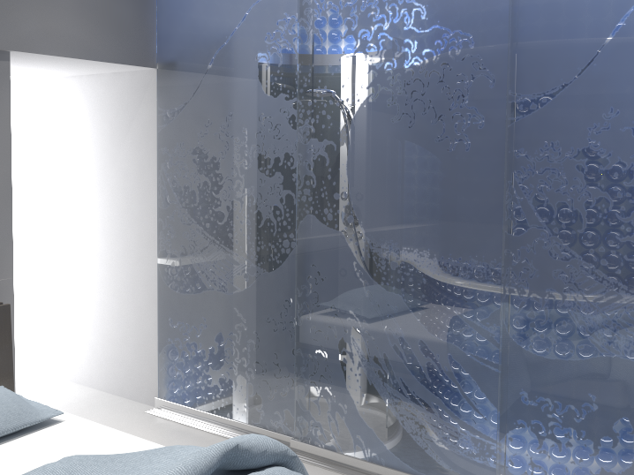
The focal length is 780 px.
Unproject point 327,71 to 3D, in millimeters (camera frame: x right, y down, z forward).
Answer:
(48, -791, 3705)

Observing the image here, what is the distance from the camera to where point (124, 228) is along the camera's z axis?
15.4 feet

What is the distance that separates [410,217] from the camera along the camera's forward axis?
3.52 m

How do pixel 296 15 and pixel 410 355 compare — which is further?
pixel 296 15

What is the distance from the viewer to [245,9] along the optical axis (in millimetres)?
3993

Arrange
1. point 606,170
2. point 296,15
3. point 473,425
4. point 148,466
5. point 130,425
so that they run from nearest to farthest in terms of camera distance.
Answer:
point 148,466, point 606,170, point 473,425, point 296,15, point 130,425

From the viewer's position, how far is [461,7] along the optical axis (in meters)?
3.29

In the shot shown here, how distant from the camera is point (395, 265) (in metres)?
3.58

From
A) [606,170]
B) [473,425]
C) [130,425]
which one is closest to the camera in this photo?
[606,170]

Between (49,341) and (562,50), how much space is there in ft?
12.4

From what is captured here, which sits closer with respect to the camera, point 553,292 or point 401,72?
point 553,292

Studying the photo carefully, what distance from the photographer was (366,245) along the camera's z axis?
3661 millimetres

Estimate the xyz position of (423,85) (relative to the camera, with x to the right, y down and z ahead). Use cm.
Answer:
(46, -66, 343)

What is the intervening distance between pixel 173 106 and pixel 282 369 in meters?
1.58

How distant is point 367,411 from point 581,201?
55.2 inches

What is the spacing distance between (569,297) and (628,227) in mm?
352

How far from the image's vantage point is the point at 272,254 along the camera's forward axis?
402cm

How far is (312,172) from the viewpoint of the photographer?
3805 millimetres

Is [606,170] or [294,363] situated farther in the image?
[294,363]

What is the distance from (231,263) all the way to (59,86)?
1818mm

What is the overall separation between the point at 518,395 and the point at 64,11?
2813 millimetres

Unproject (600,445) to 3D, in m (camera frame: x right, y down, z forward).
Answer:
(1.08, 0.79, 3.11)

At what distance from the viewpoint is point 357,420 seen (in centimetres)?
377
